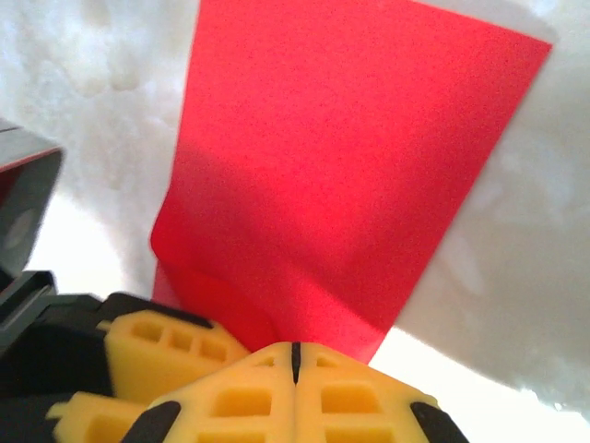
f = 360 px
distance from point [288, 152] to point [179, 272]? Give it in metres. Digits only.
0.076
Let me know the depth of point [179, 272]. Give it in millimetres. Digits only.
152
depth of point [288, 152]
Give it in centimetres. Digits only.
10.9
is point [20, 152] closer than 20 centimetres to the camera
yep
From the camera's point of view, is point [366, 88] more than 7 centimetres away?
yep
